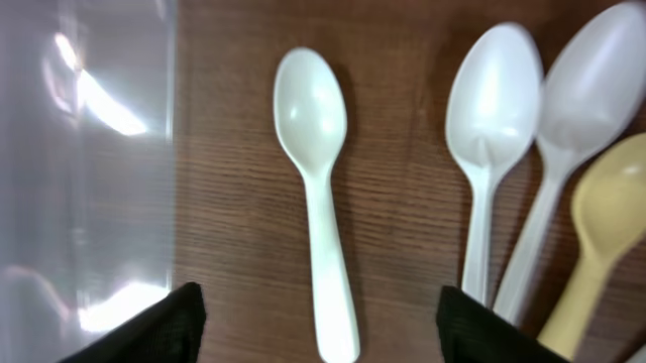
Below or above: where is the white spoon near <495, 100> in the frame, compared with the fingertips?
The white spoon near <495, 100> appears above the fingertips in the frame.
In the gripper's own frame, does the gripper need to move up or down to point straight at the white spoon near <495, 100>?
It's up.
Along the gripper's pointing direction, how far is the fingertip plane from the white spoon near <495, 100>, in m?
About 0.076 m.
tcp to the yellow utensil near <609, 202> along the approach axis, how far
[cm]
The yellow utensil near <609, 202>: 6.0 cm.
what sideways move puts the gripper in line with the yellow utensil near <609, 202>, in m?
Just about 0.132 m to the right.
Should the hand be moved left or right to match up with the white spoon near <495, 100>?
From what I can see, right.
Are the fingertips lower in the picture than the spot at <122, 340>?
No.
